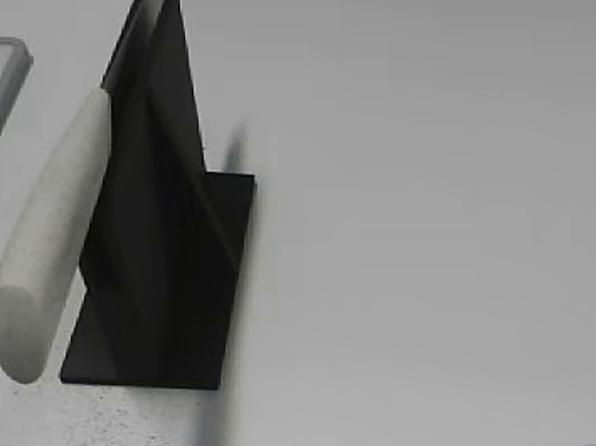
A grasp on the handle @ column 34, row 273 requires a jaw opening of about 0.022 metres.
The picture puts the handle @ column 34, row 273 at a depth of 0.260 metres.
